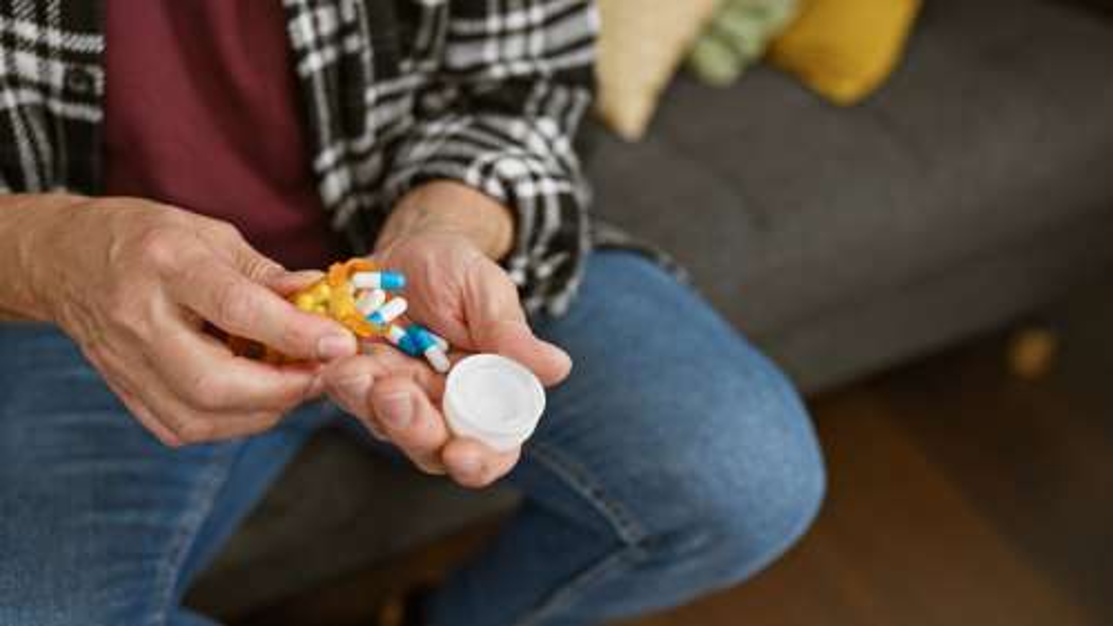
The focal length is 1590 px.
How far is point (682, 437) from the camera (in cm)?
73.8
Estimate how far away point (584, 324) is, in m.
0.773
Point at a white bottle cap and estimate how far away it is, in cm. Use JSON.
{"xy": [493, 402], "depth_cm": 59.7}
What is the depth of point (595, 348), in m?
0.762
